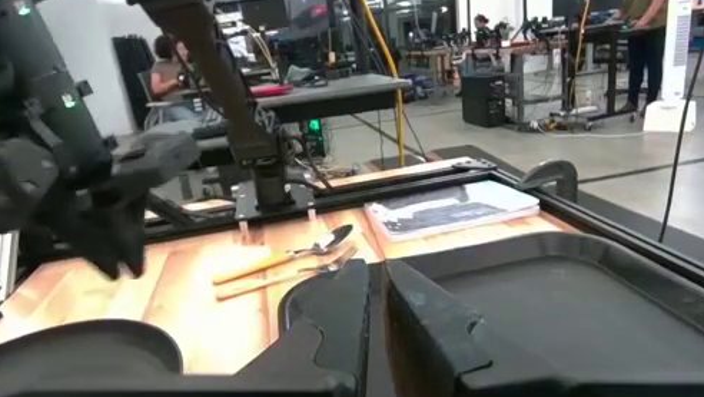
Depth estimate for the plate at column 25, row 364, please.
41.6 centimetres
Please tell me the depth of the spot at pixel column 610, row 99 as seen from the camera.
418.4 centimetres
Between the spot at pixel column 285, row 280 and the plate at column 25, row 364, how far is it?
26.7 centimetres
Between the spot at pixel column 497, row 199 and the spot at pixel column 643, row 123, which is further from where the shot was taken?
the spot at pixel column 643, row 123
